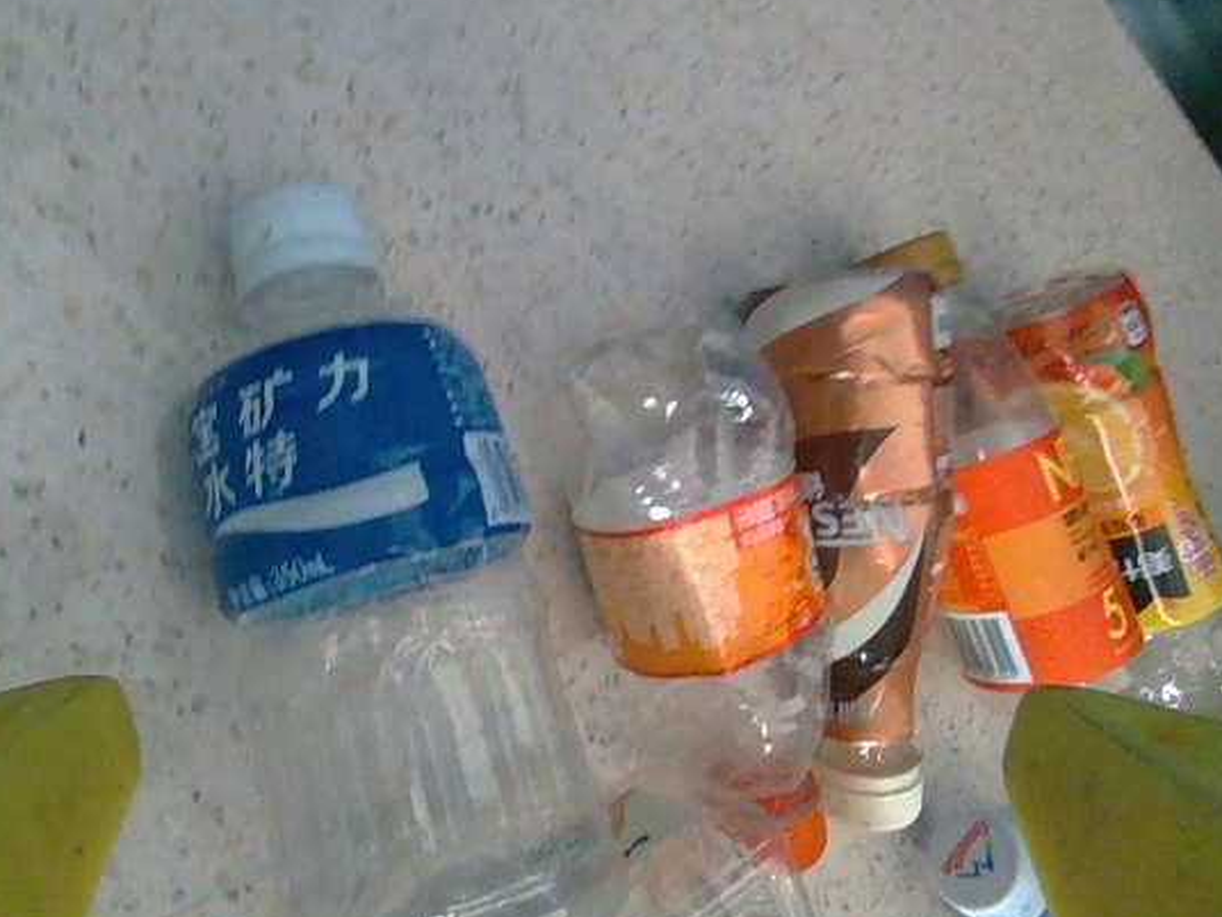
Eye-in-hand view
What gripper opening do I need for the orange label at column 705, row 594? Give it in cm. 5.5
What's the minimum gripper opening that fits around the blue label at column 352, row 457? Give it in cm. 6.0
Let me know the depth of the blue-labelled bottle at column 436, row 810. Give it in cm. 15.6
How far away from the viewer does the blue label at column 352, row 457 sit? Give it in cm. 16.3
